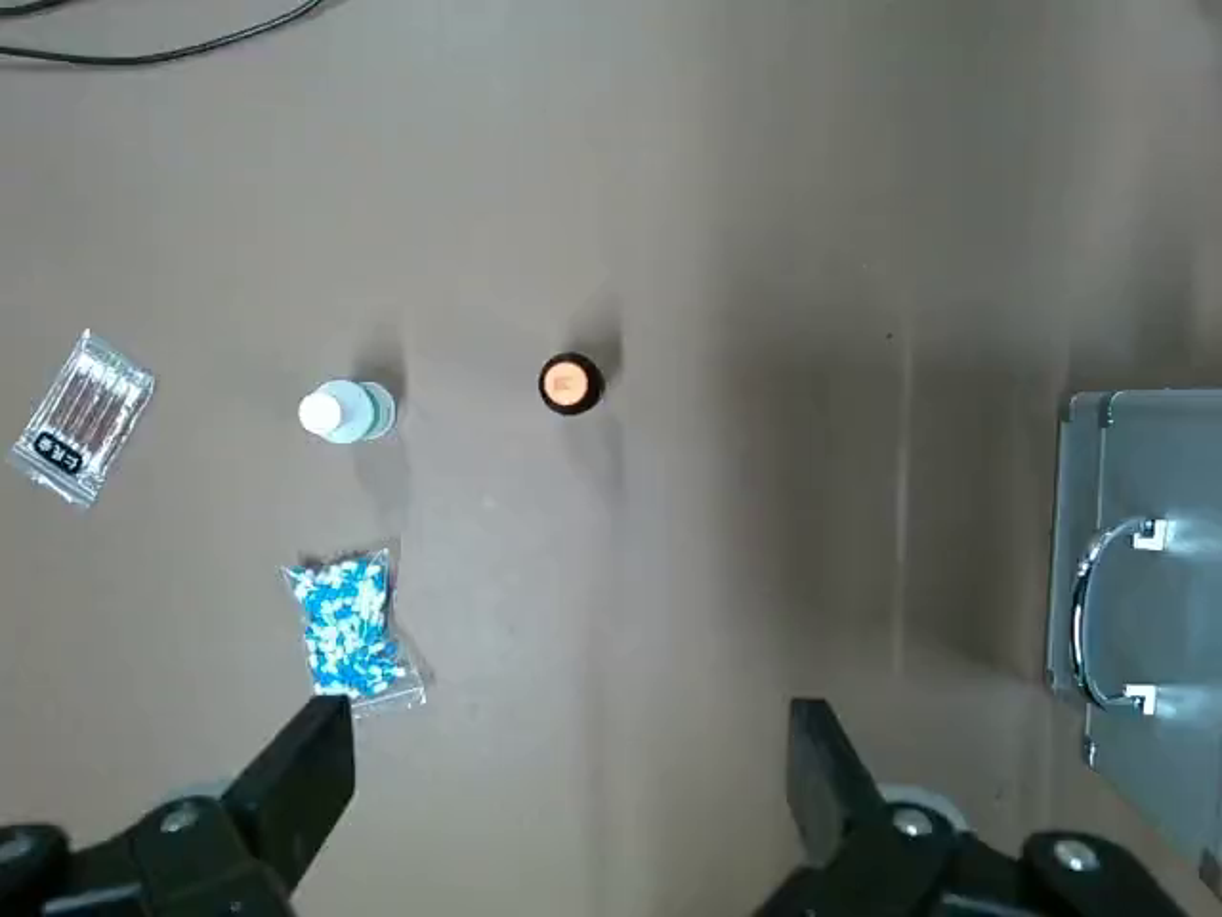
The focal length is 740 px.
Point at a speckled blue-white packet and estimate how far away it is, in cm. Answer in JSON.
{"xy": [358, 627], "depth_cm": 61.6}
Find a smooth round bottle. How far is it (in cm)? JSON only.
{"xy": [348, 413], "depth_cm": 52.7}
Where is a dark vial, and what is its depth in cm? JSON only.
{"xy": [569, 386], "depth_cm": 51.0}
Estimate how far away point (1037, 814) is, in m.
0.624
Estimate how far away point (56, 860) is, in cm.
9.3
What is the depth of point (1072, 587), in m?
0.568
